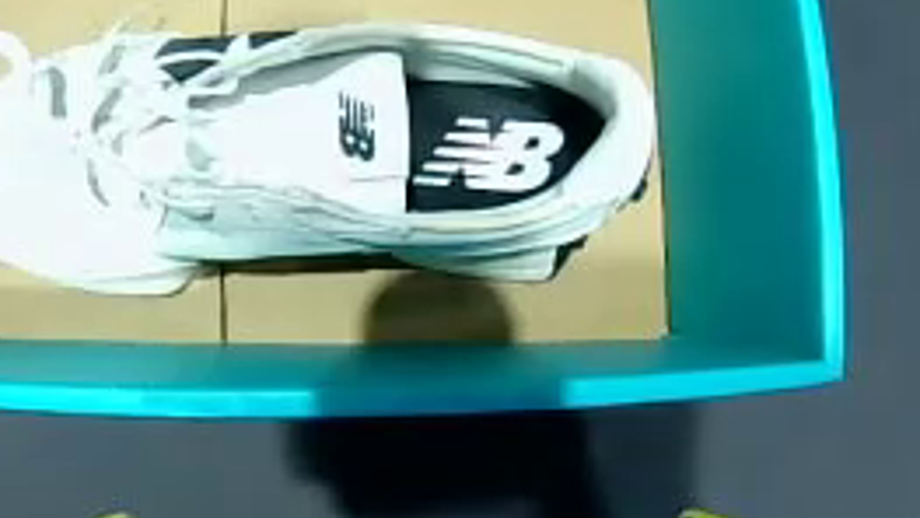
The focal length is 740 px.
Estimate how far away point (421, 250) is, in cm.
25.8
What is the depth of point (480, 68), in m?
0.27
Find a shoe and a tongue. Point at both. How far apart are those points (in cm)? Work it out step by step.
Shoe: at (124, 159), depth ~ 23.8 cm
Tongue: at (316, 124), depth ~ 24.0 cm
Difference across the image ~ 6.7 cm
Depth difference = 24.0 - 23.8 = 0.2 cm
Distance = sqrt(difference across the image**2 + depth difference**2) = sqrt(6.7**2 + 0.2**2) = 6.7 cm
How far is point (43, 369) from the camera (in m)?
0.23
